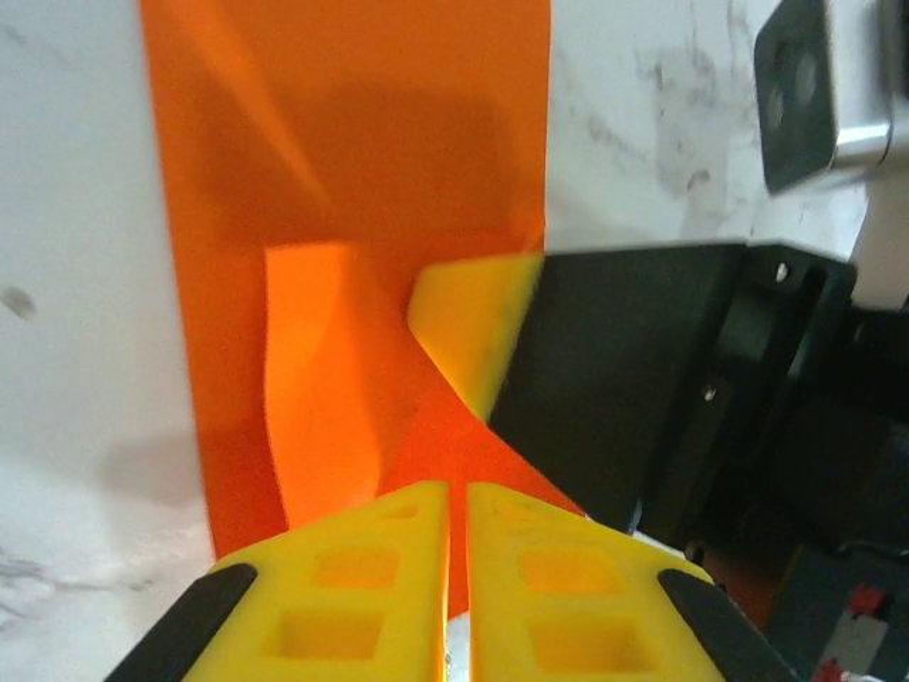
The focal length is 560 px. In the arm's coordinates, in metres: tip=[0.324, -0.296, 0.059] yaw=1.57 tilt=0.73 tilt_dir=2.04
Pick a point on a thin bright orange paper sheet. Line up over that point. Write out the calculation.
Thin bright orange paper sheet: pixel (355, 141)
Going straight down, the gripper lands at: (333, 430)
Error right in the image ≈ 0.007 m
Error up in the image ≈ 0.066 m
Image right, in the arm's axes = (cos(yaw), sin(yaw)) = (cos(1.57), sin(1.57)) = (0.001, 1.000)
Image up, in the arm's axes = (-sin(yaw), cos(yaw)) = (-1.000, 0.001)
Move = error right * image right + error up * image up = 0.007 * (0.001, 1.000) + 0.066 * (-1.000, 0.001) = (-0.066, 0.007) m
Goal = tip + move = (0.324, -0.296) + (-0.066, 0.007) = (0.258, -0.289) m
Length of the move = sqrt((-0.066)^2 + 0.007^2) = 0.066 m
Lined up before the move (within 0.02 m)? 0.066 >= 0.02, so no
